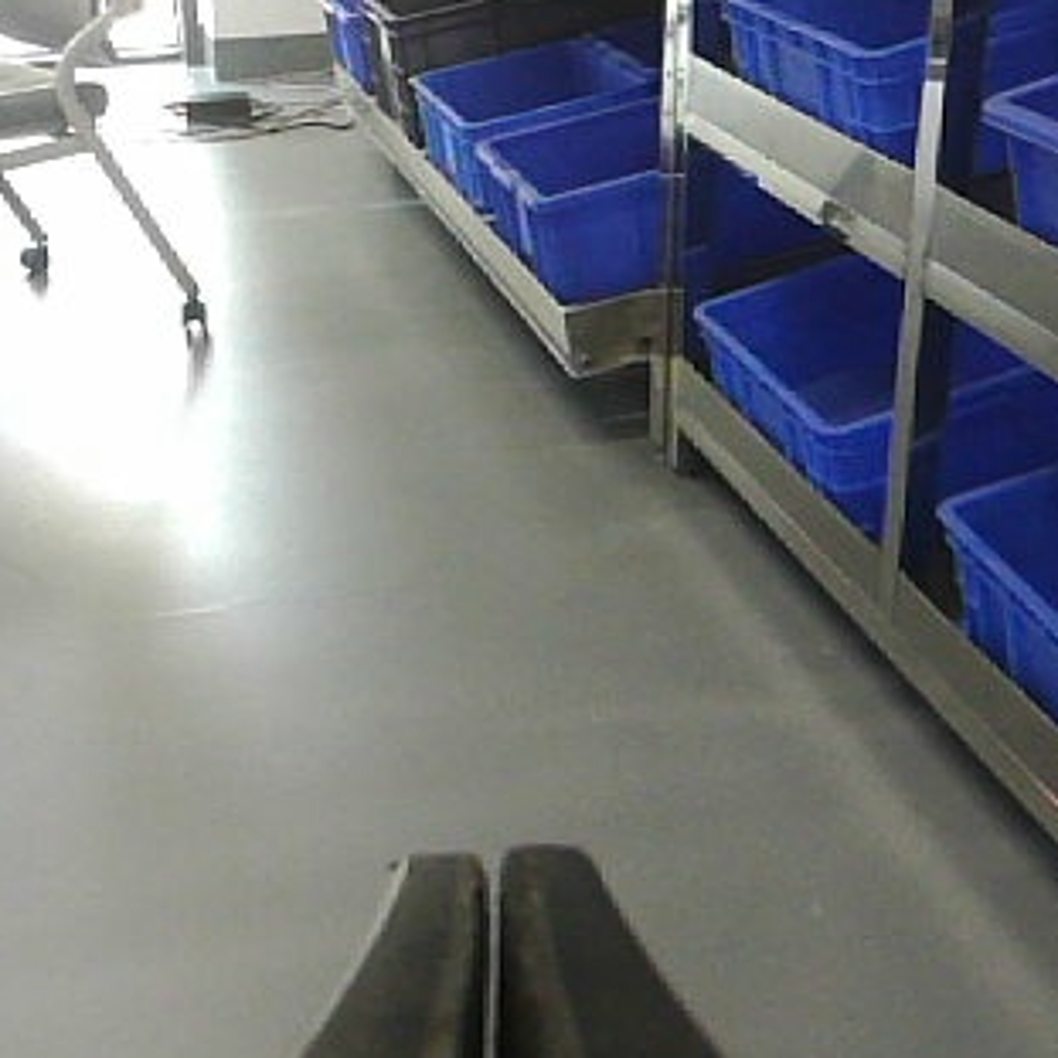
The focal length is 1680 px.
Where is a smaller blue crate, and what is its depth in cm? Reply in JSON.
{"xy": [563, 73], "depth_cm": 304.1}
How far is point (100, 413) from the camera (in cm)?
263.3
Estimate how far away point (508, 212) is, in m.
2.546
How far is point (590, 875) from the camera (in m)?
0.111
